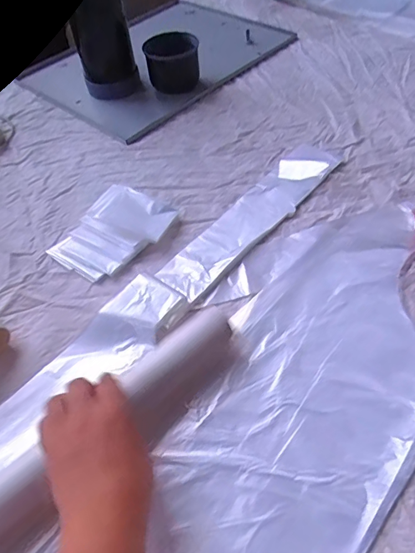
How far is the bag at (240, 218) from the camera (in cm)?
53.6
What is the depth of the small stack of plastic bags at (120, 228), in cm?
53.0
